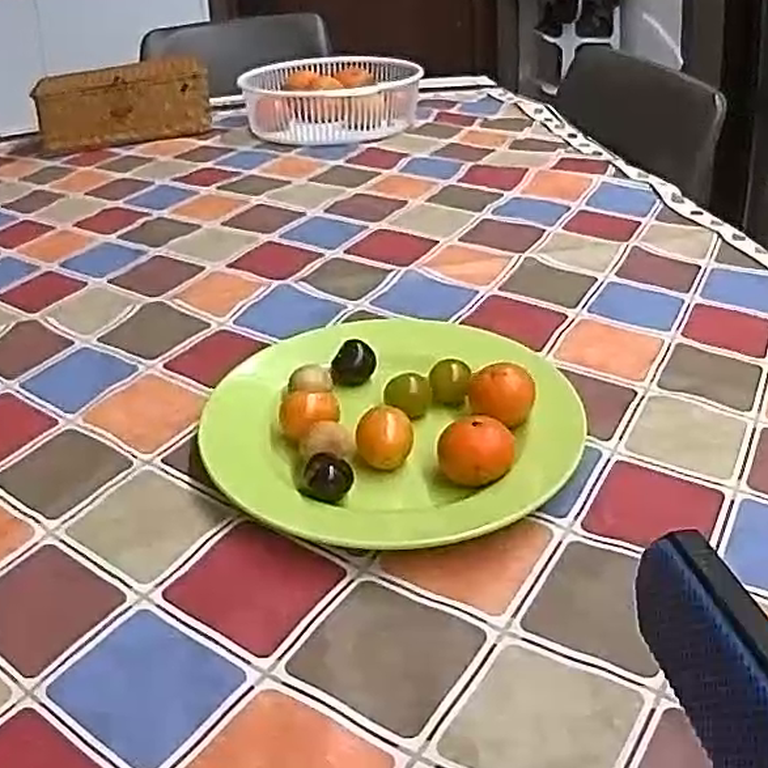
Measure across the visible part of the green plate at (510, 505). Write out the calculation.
Actual size ≈ 21.8 cm
Edge pixels: (198, 434), (585, 434)
Apparent size = 585 - 198 = 387 px
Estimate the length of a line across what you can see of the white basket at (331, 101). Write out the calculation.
Actual size ≈ 23.4 cm
Edge pixels: (245, 106), (417, 95)
Apparent size = sqrt((417 - 245)^2 + (106 - 95)^2) = 172 px
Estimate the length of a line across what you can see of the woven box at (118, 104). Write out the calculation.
Actual size ≈ 24.6 cm
Edge pixels: (38, 116), (207, 92)
Apparent size = sqrt((207 - 38)^2 + (116 - 92)^2) = 171 px
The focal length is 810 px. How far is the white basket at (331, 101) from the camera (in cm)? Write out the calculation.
Depth = focal length * actual size / apparent size = 810 * 23.4 / 172 = 110.2 cm
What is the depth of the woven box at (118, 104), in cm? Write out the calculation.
Depth = focal length * actual size / apparent size = 810 * 24.6 / 171 = 116.5 cm
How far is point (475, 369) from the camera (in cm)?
50.2
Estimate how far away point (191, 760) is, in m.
0.28
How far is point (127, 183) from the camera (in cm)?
95.1
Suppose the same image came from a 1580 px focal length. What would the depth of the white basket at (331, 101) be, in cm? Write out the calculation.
Depth = focal length * actual size / apparent size = 1580 * 23.4 / 172 = 215.0 cm
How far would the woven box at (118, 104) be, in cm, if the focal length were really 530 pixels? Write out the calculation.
Depth = focal length * actual size / apparent size = 530 * 24.6 / 171 = 76.2 cm
